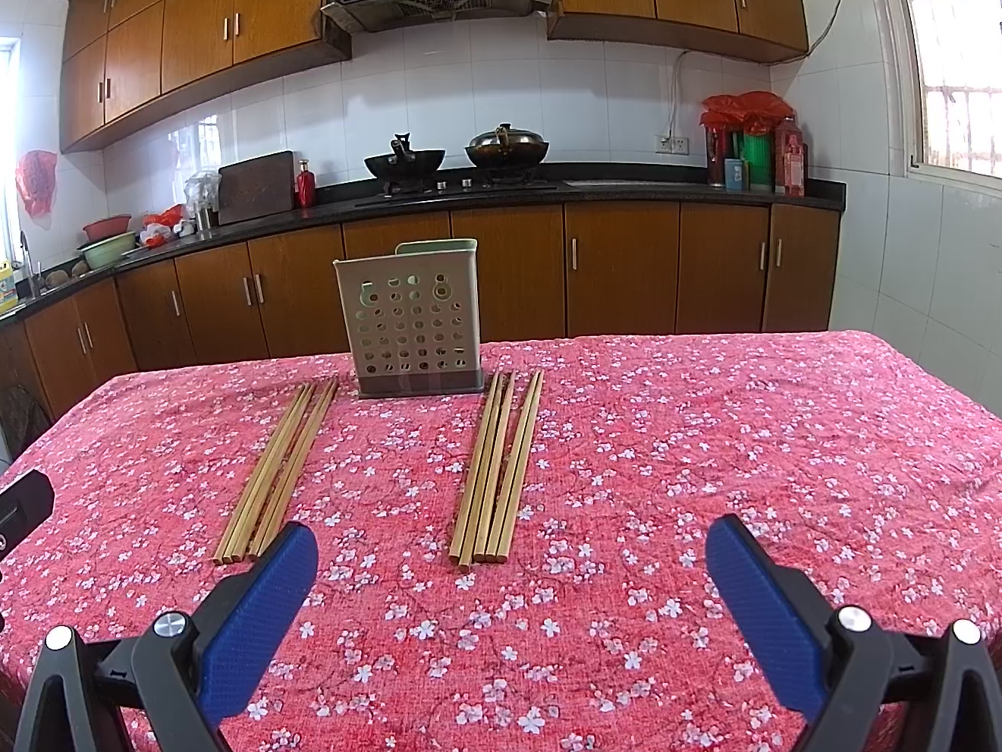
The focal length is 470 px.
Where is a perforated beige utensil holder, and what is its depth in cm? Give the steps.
Pixel: (409, 304)
Edge pixels: (346, 323), (478, 314)
Size in pixels = sqrt((478 - 346)**2 + (323 - 314)**2) = 132 px
Actual size ~ 12.7 cm
Distance = focal length * actual size / size in pixels = 470 * 12.7 / 132 = 45.2 cm
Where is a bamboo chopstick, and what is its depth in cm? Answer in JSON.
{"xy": [300, 393], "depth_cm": 47.2}
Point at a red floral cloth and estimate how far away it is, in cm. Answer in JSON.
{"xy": [579, 691], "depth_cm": 18.3}
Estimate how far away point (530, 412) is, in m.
0.41
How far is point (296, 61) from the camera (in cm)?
148.9
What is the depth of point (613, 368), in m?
0.51
